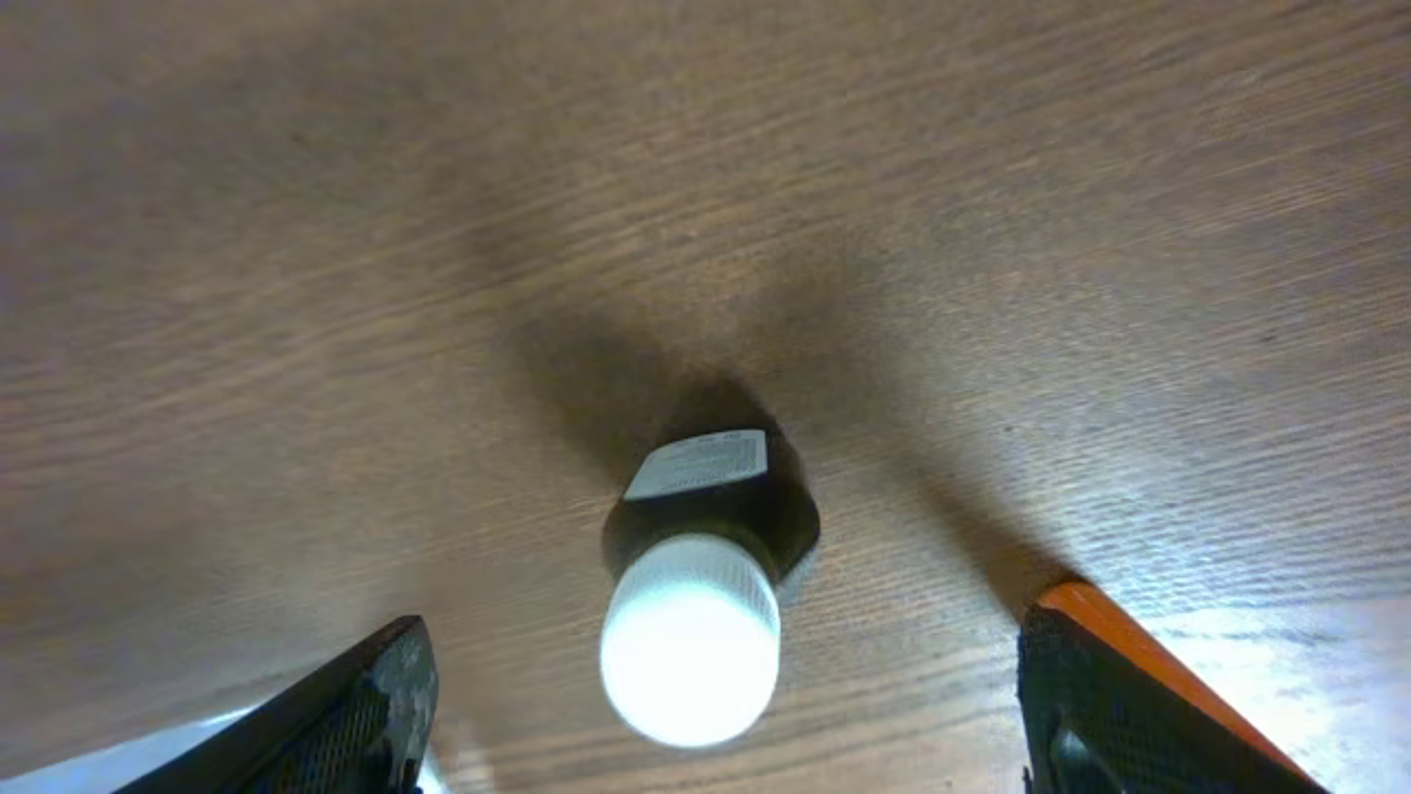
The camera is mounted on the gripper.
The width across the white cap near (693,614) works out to 29 mm.
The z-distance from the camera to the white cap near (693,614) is 116 mm.
